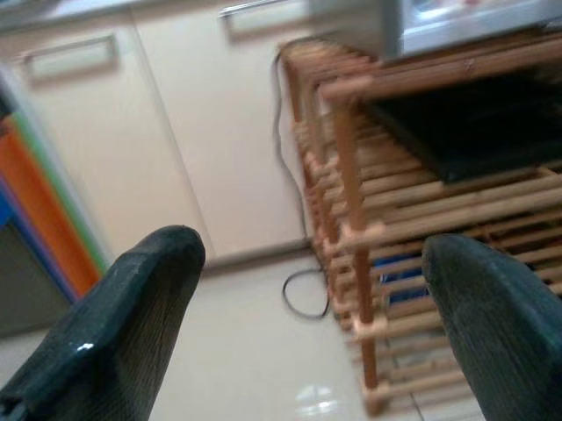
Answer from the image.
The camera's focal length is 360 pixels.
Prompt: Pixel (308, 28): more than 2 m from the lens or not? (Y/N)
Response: N

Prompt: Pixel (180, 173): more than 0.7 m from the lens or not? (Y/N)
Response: Y

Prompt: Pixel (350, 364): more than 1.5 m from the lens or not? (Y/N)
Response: N

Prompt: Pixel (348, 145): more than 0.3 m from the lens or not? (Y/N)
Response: Y

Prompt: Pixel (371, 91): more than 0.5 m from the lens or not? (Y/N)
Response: N

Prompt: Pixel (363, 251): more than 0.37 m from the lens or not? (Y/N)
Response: Y

